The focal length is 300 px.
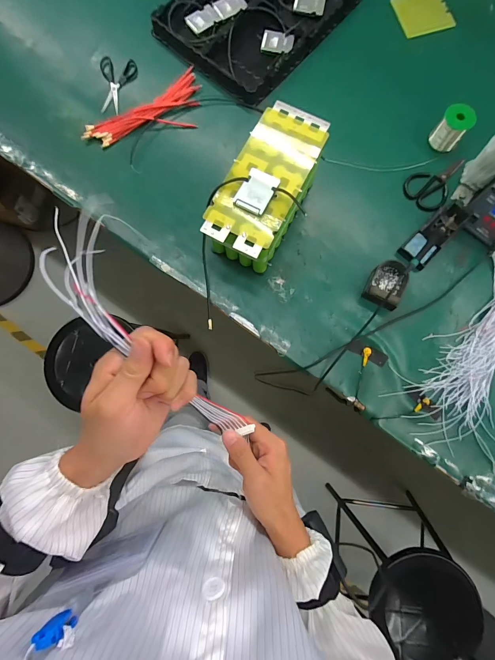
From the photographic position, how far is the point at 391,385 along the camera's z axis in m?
0.645

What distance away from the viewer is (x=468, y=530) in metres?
1.734

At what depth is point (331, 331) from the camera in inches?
25.97

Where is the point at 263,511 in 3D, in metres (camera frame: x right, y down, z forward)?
(0.016, 0.182, 0.303)

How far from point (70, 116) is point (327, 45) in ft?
2.287

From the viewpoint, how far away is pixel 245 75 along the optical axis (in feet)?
2.561

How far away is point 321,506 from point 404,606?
39.7 cm

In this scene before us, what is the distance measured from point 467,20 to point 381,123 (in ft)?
1.393

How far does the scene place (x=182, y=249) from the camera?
700 millimetres

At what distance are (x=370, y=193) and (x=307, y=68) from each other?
0.393 meters

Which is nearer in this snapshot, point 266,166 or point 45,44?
point 266,166

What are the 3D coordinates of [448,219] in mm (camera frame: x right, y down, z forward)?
(437, -241, 656)

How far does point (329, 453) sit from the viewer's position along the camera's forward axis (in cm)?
127.1

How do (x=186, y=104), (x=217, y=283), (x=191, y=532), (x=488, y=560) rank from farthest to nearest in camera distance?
(x=488, y=560) → (x=186, y=104) → (x=217, y=283) → (x=191, y=532)

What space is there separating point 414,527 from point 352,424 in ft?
1.428

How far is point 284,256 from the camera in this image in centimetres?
69.7

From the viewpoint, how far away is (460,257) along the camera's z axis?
2.250ft

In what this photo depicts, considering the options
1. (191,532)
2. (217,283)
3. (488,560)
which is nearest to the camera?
(191,532)

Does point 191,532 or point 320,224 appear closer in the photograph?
point 191,532

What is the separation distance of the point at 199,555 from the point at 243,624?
65 millimetres

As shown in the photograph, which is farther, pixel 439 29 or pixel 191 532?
pixel 439 29

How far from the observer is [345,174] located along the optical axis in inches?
28.46

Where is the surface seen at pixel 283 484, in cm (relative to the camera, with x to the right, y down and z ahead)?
(3.7, 16.0, 31.2)
